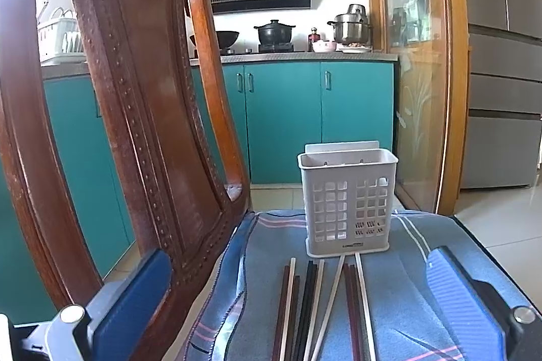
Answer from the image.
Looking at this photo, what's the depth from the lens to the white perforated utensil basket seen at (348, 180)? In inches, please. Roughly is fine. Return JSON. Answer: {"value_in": 17}
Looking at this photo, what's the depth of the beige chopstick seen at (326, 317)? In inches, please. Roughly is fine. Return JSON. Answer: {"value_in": 13}
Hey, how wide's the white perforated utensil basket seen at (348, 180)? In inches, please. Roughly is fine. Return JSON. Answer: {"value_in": 5}
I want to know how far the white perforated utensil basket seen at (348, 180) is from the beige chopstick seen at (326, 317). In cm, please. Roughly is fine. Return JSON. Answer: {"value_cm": 19}
